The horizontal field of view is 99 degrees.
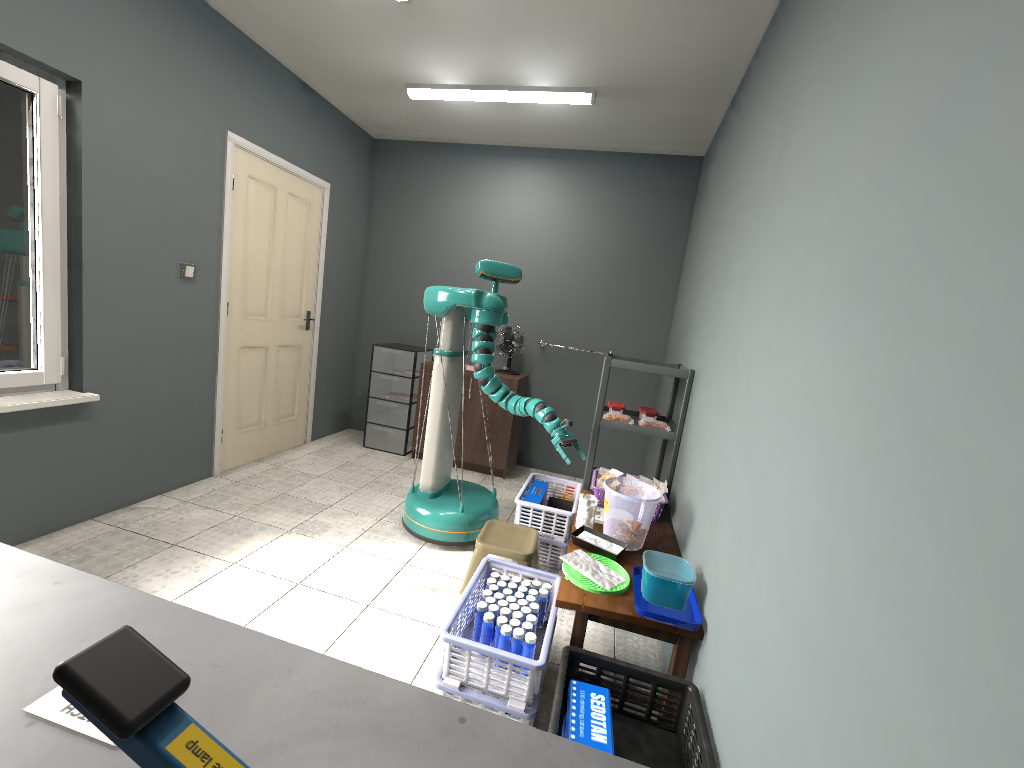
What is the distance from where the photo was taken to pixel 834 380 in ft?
2.586

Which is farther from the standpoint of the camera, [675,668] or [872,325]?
[675,668]

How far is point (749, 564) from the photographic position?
1.029 m

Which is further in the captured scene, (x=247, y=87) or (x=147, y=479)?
(x=247, y=87)

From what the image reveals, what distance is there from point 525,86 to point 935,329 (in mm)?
2668

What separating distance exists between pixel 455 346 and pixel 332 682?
6.093ft

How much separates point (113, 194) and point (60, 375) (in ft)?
2.785

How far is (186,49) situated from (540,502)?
2893 millimetres

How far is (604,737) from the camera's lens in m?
1.029

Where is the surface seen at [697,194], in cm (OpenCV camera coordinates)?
(135.9, -138.8, 318.0)

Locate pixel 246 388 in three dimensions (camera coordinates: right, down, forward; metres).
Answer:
(-1.765, 0.030, 2.886)

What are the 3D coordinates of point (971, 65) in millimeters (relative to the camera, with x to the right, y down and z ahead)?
(613, -425, 579)

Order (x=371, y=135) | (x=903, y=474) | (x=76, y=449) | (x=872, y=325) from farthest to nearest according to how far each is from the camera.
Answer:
(x=371, y=135) → (x=76, y=449) → (x=872, y=325) → (x=903, y=474)

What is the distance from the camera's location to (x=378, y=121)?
3.385 meters

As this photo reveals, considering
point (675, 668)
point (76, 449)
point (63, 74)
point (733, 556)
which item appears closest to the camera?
point (733, 556)

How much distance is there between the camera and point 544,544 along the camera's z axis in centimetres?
247.3

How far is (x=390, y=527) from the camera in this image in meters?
2.427

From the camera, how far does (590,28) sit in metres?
2.004

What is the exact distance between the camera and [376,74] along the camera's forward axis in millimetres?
2684

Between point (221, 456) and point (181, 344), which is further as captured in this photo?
point (221, 456)

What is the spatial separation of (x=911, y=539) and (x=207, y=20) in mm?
3377

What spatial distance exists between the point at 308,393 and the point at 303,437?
1.193ft

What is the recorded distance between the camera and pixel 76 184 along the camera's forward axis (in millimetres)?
1859
